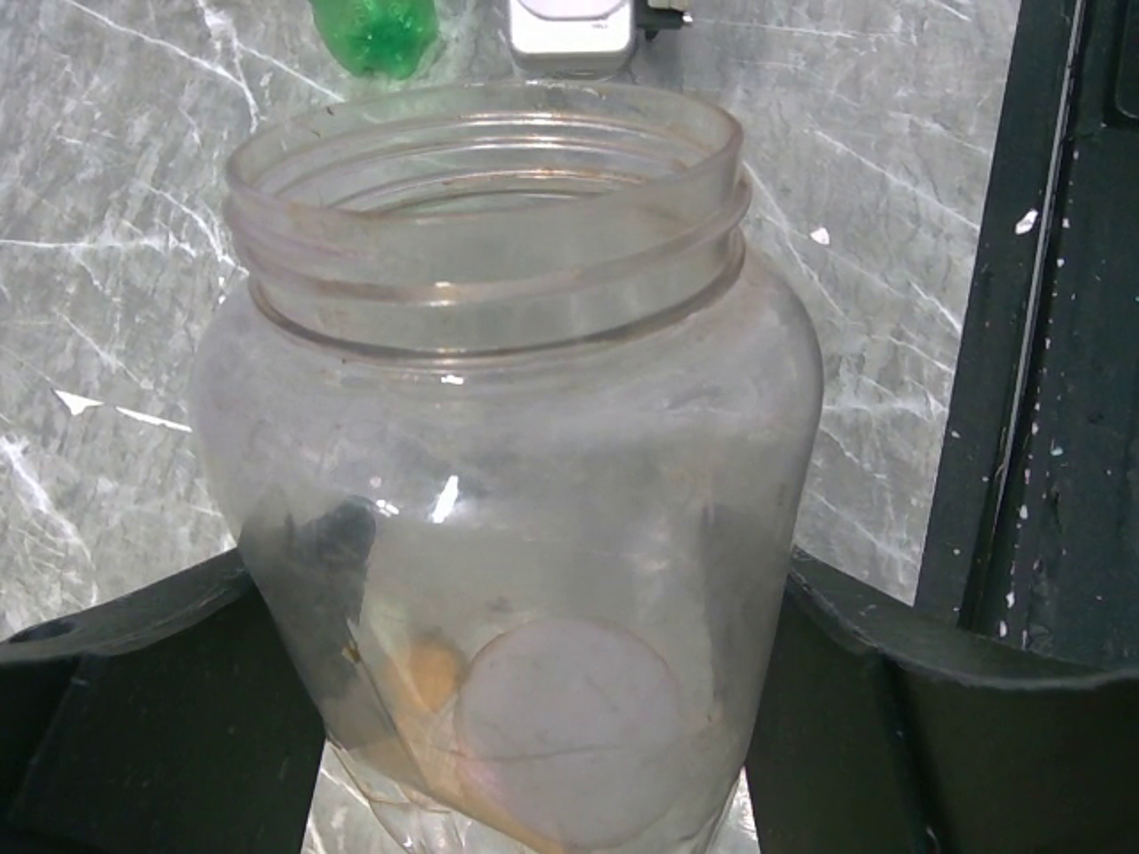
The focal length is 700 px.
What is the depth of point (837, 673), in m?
0.08
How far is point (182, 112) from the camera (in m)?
0.39
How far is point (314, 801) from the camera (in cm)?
30.3
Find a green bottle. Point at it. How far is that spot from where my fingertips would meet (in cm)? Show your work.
Where the fingertips would meet: pixel (539, 514), depth ~ 14.9 cm
Green bottle: pixel (385, 36), depth ~ 35.7 cm
Forward = object depth - fingertip depth = 35.7 - 14.9 = 20.8 cm
Right of the fingertips ~ -8.8 cm
Down from the fingertips ~ -22.2 cm
Straight-line distance = sqrt(forward**2 + right**2 + down**2) = sqrt(20.8**2 + (-8.8)**2 + (-22.2)**2) = 31.7 cm
